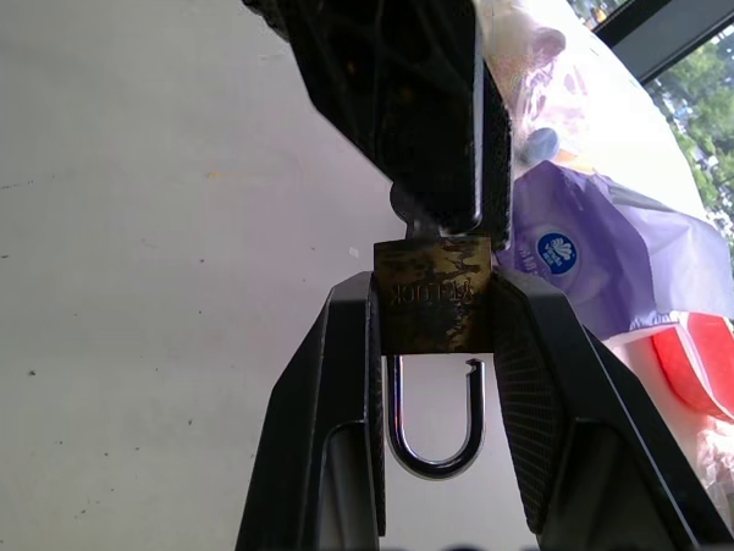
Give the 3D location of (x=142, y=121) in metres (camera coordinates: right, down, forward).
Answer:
(-0.096, -0.066, 0.205)

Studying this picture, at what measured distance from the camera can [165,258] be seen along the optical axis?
185 mm

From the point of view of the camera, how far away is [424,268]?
0.307ft

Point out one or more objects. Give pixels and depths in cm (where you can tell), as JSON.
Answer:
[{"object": "brass padlock", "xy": [431, 296], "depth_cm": 9.3}, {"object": "silver shackle", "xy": [439, 422]}]

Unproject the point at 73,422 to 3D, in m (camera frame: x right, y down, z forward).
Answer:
(-0.087, 0.044, 0.143)

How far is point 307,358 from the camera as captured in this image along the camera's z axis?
0.07 metres

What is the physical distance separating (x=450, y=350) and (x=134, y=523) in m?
0.11

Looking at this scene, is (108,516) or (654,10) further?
(654,10)

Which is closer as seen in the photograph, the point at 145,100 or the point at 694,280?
the point at 145,100

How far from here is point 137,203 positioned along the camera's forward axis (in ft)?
0.61

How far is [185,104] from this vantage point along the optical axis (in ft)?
0.73

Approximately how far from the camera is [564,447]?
0.06 m

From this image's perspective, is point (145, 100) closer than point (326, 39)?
No

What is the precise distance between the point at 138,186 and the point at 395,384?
144mm

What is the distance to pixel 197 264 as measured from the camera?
0.19m

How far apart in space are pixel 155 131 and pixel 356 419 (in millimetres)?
189

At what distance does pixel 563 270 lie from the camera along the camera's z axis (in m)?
0.31

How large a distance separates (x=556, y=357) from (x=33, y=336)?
15.0 centimetres
